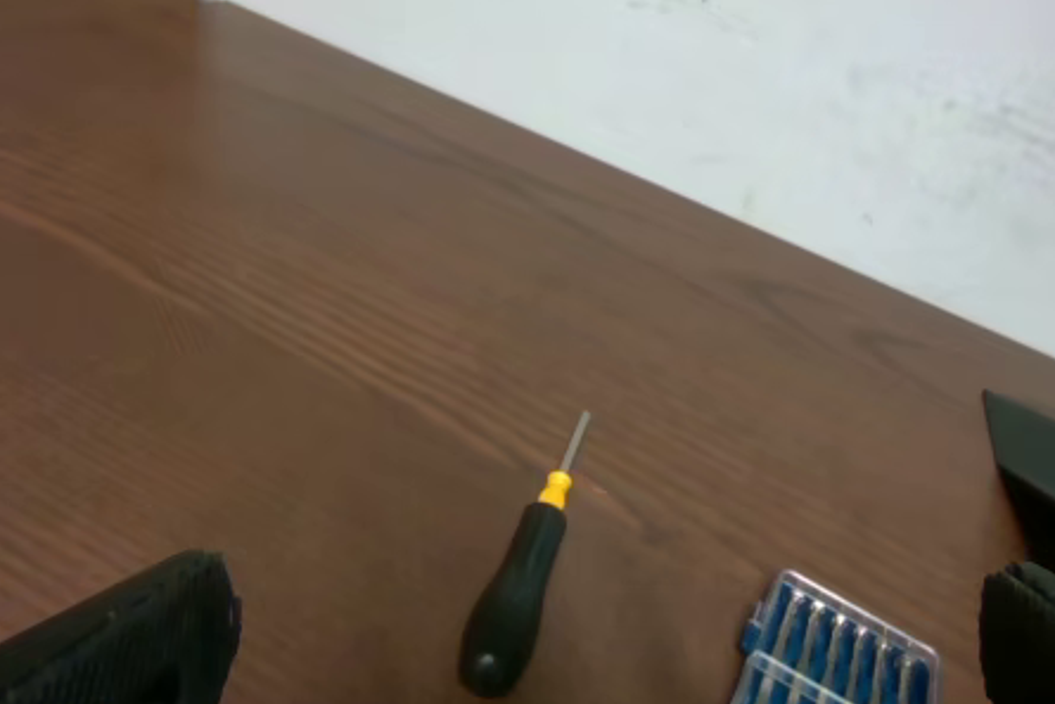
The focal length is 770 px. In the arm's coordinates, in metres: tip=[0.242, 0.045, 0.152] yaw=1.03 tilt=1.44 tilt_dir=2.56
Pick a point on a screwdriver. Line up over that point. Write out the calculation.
Screwdriver: at (508, 608)
Going straight down, the gripper lands: below the image
Gap right in the image ≈ 0.009 m
Gap up in the image ≈ 0.102 m
Image right, in the arm's axes = (cos(yaw), sin(yaw)) = (cos(1.03), sin(1.03)) = (0.515, 0.857)
Image up, in the arm's axes = (-sin(yaw), cos(yaw)) = (-0.857, 0.515)
Move = gap right · image right + gap up · image up = 0.009 · (0.515, 0.857) + 0.102 · (-0.857, 0.515) = (-0.083, 0.060) m
New position = tip + move = (0.242, 0.045) + (-0.083, 0.060) = (0.159, 0.105) m
Distance to move = √((-0.083)² + 0.060²) = 0.102 m
Lined up already (within 0.02 m)? 0.102 ≥ 0.02, so no
